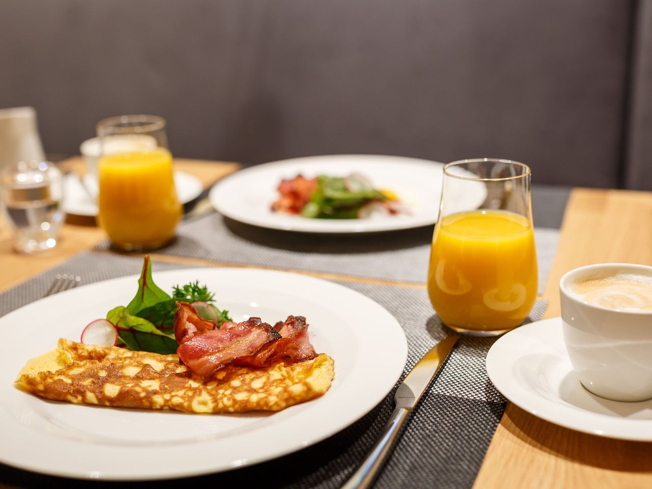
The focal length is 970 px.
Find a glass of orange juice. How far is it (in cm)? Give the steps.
Location: (484, 248)
Opposite edges: (480, 335), (488, 159)
Size in pixels = sqrt((488 - 480)^2 + (335 - 159)^2) = 176 px
Actual size: about 12.4 cm
Depth = focal length * actual size / size in pixels = 970 * 12.4 / 176 = 68.3 cm
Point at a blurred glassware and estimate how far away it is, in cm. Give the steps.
Location: (136, 184)
Opposite edges: (128, 116), (144, 249)
Size in pixels = sqrt((144 - 128)^2 + (249 - 116)^2) = 134 px
Actual size: about 12.0 cm
Depth = focal length * actual size / size in pixels = 970 * 12.0 / 134 = 86.9 cm
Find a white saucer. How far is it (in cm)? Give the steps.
Location: (89, 204)
Opposite edges: (63, 197), (202, 186)
Size in pixels = sqrt((202 - 63)^2 + (197 - 186)^2) = 139 px
Actual size: about 14.9 cm
Depth = focal length * actual size / size in pixels = 970 * 14.9 / 139 = 104.0 cm
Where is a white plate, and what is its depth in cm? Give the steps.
Location: (379, 170)
Opposite edges: (209, 195), (484, 190)
Size in pixels = sqrt((484 - 209)^2 + (195 - 190)^2) = 275 px
Actual size: about 28.5 cm
Depth = focal length * actual size / size in pixels = 970 * 28.5 / 275 = 100.5 cm
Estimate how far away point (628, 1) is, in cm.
118.9
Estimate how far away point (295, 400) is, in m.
0.597
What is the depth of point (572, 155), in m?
1.298
